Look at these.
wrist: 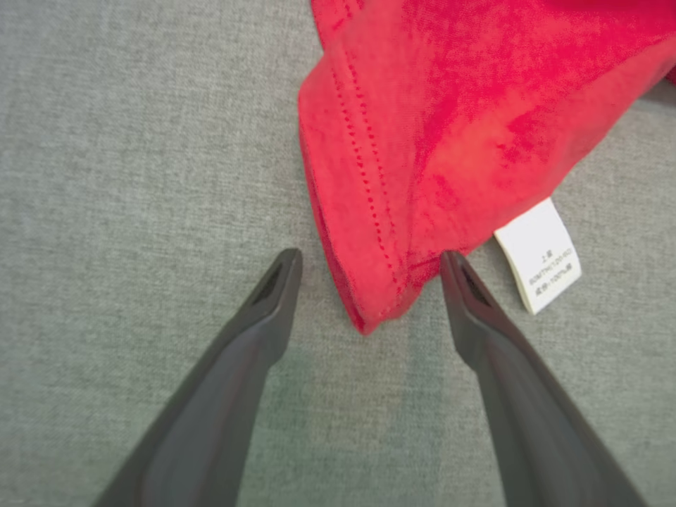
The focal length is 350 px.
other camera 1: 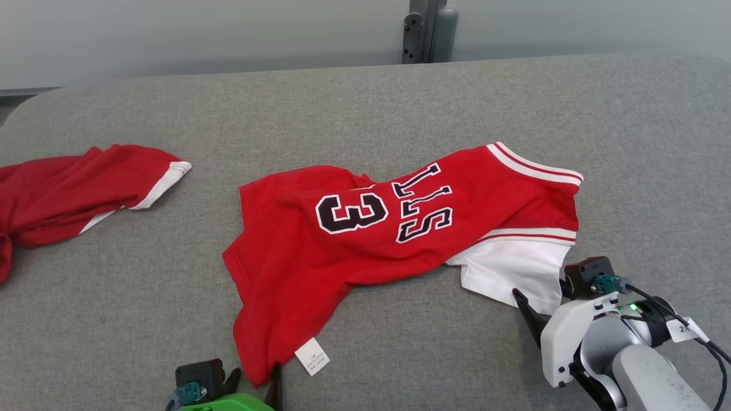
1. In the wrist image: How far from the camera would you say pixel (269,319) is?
Around 8.0 cm.
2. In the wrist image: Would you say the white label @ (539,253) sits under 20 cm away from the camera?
yes
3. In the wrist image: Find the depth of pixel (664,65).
Approximately 11.2 cm.
